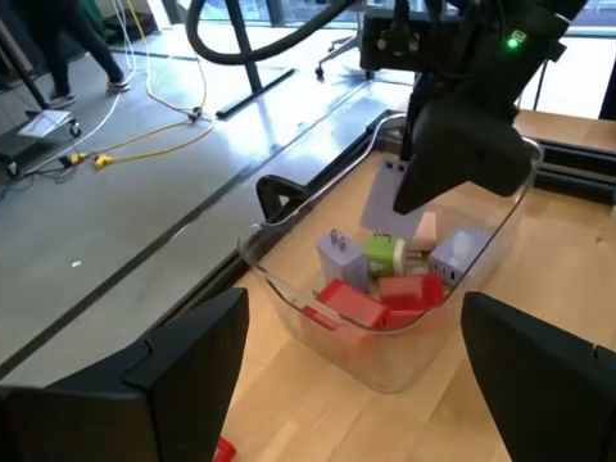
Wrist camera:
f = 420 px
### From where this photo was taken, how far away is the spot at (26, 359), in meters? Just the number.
1.545

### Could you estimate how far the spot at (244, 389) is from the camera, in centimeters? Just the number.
36.0

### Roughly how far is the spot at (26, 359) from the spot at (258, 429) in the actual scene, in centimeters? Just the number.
161.1

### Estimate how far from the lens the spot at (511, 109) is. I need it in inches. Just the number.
10.3

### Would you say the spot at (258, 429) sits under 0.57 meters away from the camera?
yep

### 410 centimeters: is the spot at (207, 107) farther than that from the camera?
nope

